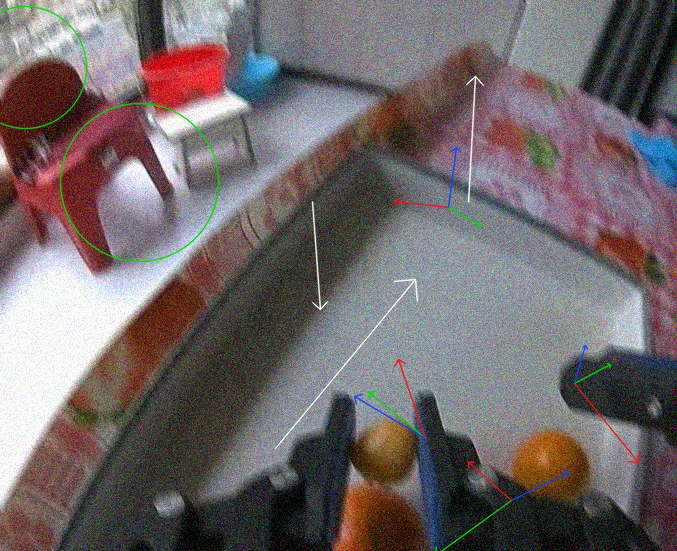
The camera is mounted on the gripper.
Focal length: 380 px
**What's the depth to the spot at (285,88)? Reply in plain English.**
Maybe 157.1cm.

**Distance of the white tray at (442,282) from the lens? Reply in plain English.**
21.2cm.

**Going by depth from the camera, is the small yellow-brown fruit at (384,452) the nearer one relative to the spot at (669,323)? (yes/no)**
yes

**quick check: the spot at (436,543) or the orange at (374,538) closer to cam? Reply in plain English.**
the spot at (436,543)

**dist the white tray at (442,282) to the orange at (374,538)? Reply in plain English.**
14.7cm

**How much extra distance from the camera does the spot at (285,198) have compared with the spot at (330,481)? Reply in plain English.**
Around 13.5cm deeper.

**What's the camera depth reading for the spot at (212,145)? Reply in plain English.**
I'd say 112.6cm.

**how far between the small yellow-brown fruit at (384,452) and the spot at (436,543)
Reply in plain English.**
roughly 4.1cm

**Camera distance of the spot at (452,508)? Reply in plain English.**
Looks like 6.8cm.

